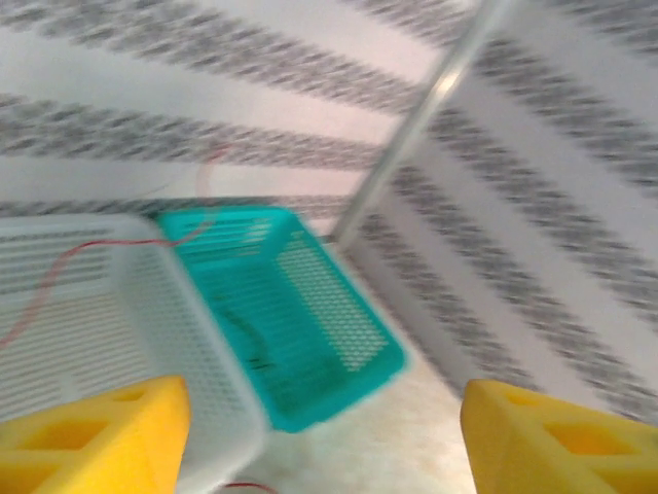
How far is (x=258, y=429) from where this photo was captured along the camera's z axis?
407mm

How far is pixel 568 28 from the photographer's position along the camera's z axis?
24.06 inches

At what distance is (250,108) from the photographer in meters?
0.567

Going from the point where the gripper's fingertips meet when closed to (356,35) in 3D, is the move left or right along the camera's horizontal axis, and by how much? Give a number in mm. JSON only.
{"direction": "right", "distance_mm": 48}

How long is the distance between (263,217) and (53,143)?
33.0 centimetres

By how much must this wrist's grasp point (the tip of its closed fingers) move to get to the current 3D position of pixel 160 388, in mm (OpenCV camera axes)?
(-34, -6, -11)

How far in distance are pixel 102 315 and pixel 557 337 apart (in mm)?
703

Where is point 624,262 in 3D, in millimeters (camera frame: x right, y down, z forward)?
(455, 19, 601)

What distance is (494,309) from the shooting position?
74.7 centimetres

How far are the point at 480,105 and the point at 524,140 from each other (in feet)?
0.337

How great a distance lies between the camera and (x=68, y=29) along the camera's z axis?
14.80 inches

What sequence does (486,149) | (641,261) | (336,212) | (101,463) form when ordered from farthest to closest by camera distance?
1. (336,212)
2. (486,149)
3. (641,261)
4. (101,463)

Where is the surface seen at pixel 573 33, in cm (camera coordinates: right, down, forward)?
(38.2, -33.0, 60.8)

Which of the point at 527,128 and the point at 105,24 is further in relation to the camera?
the point at 527,128

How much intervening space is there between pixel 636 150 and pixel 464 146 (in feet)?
0.856

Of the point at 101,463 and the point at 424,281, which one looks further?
the point at 424,281

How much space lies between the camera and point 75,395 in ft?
1.439

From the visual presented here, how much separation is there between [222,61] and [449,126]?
452mm

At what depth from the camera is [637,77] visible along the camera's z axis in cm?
56.3

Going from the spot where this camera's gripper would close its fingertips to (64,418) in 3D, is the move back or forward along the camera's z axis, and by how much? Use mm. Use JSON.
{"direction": "back", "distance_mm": 22}

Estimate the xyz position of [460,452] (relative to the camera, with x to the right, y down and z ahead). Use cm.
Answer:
(22.4, 32.7, 65.1)

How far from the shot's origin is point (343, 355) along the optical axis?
65.6cm

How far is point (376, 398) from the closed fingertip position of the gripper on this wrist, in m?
0.600

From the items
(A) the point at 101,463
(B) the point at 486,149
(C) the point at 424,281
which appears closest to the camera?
(A) the point at 101,463

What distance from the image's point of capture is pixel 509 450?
0.072 m

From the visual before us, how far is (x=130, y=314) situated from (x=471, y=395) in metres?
0.533

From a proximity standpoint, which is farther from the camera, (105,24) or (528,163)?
(528,163)
